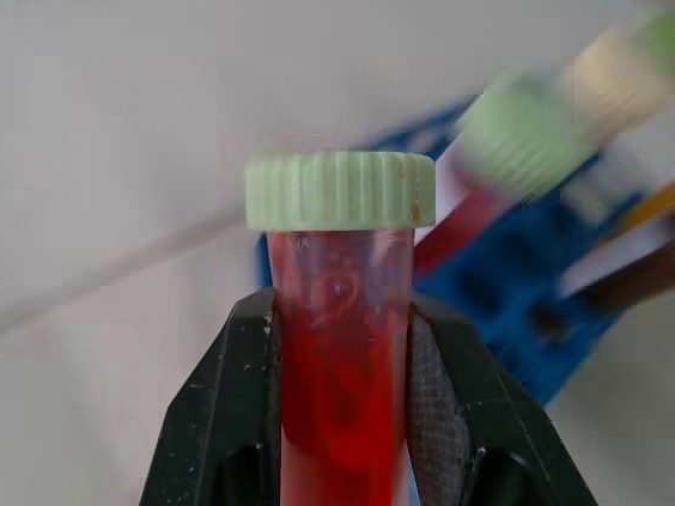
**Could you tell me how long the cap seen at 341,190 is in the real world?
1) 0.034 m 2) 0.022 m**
1

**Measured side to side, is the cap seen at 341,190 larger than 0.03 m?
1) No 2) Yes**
1

